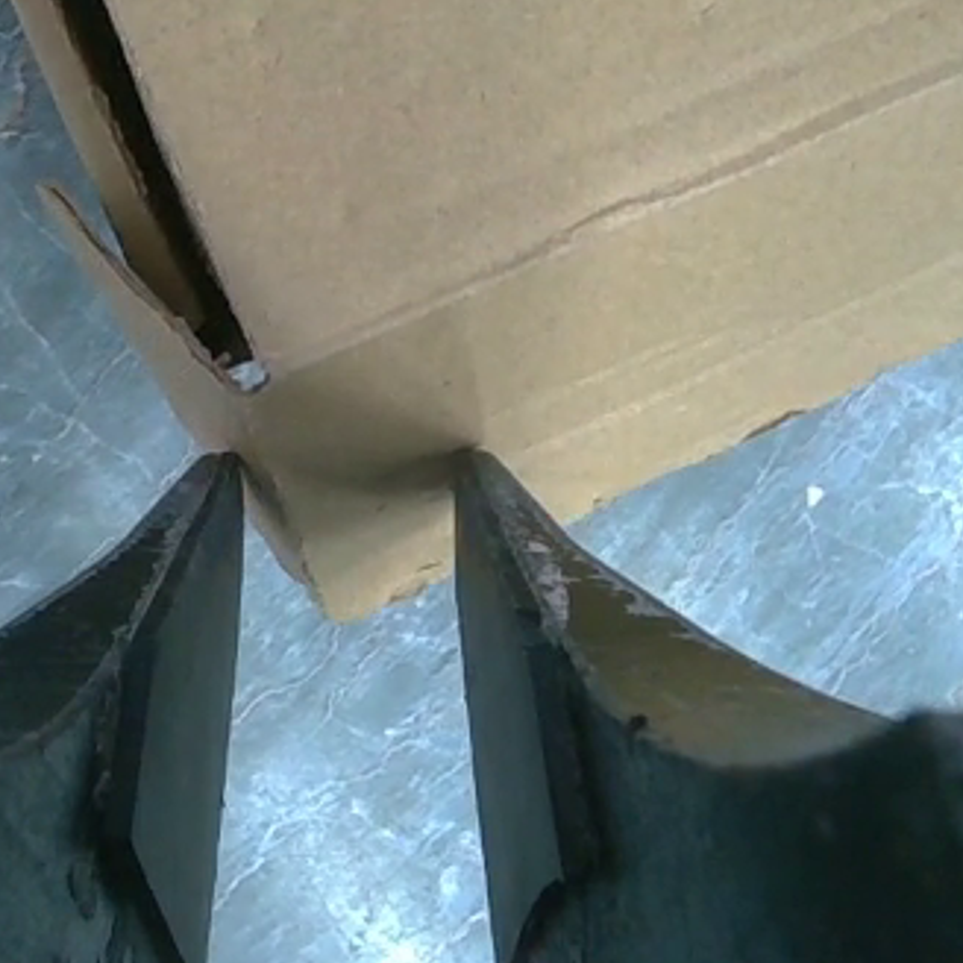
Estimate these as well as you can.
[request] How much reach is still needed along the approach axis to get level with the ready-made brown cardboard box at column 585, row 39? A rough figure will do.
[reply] 0.03 metres ahead.
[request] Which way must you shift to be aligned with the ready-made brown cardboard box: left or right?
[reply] Confirmed: right.
